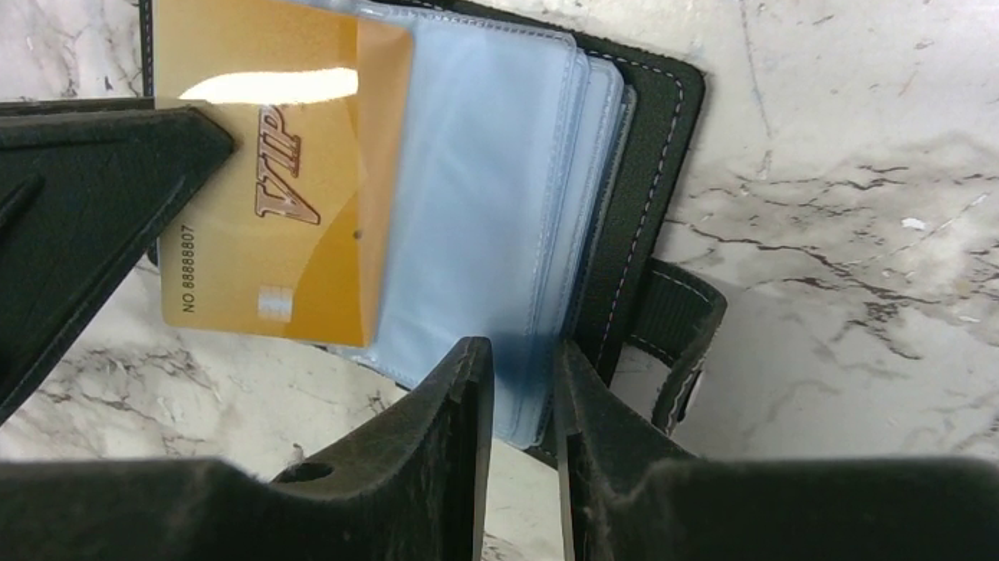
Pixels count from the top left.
**Question:** Vertically in the frame, which direction is the card holder at [647, 305] from the gold credit card: down or up?
[A] up
[B] down
**Answer:** [B] down

**Question:** To reach the card holder at [647, 305], does the gold credit card need to go left or right, judging by the image?
[A] right
[B] left
**Answer:** [A] right

